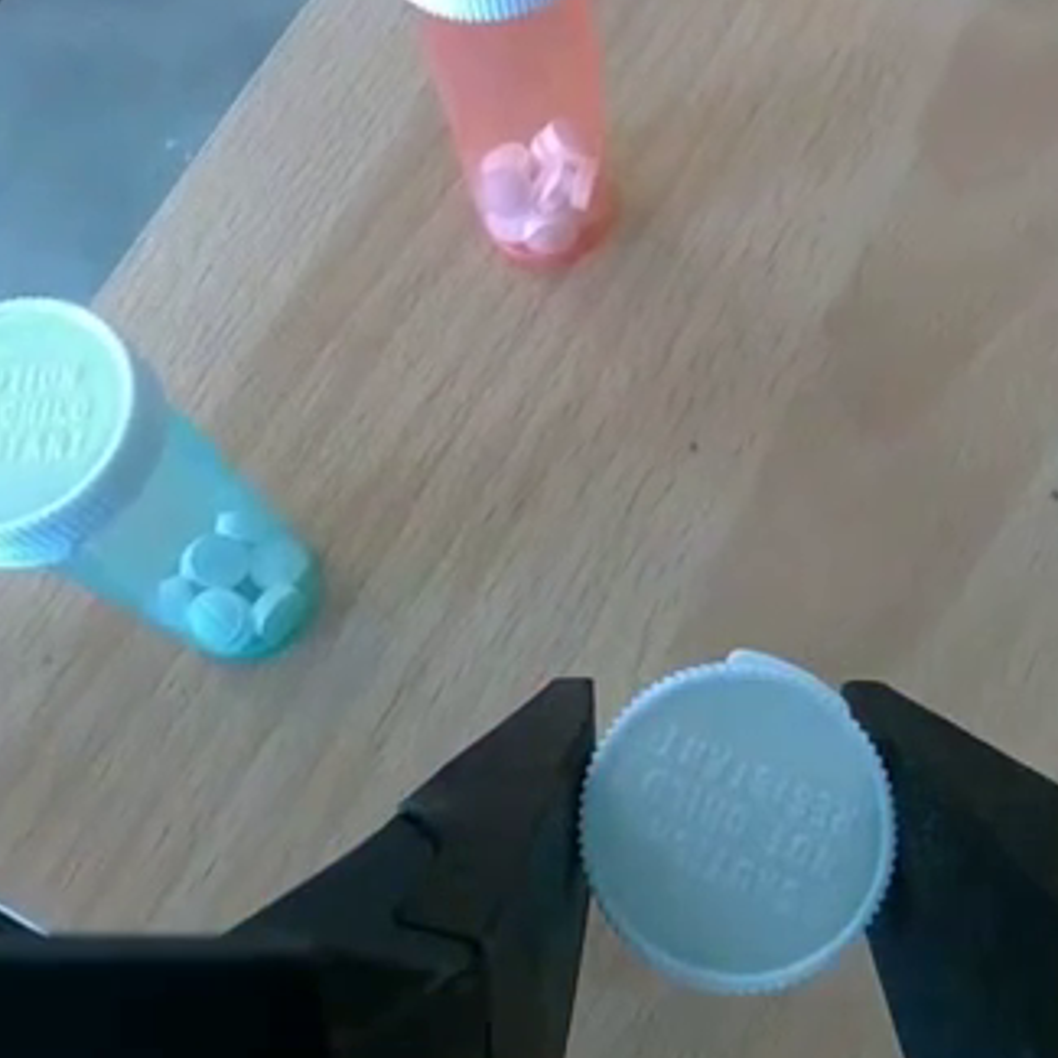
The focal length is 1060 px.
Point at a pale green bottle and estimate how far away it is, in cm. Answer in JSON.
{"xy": [734, 818], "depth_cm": 8.5}
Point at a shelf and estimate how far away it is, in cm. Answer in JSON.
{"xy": [958, 346], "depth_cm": 16.6}
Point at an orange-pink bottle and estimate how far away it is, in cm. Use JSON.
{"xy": [512, 105], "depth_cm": 14.7}
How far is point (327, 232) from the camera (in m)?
0.179
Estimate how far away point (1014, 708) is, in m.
0.148
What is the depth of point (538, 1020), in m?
0.073
